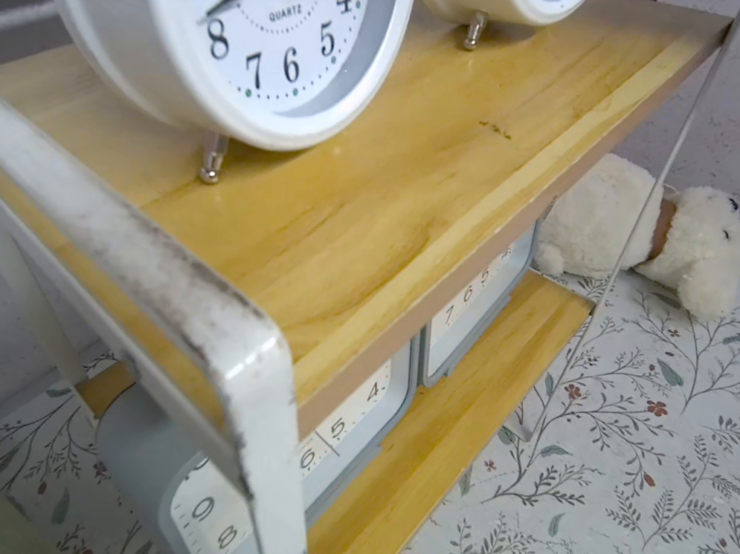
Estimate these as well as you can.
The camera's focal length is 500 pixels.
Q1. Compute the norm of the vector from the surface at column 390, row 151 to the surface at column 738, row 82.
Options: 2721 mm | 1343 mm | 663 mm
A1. 663 mm

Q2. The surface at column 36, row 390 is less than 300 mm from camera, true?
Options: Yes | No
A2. No

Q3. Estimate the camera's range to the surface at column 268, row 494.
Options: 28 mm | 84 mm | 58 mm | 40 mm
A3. 84 mm

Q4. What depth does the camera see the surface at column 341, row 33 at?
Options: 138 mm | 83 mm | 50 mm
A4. 138 mm

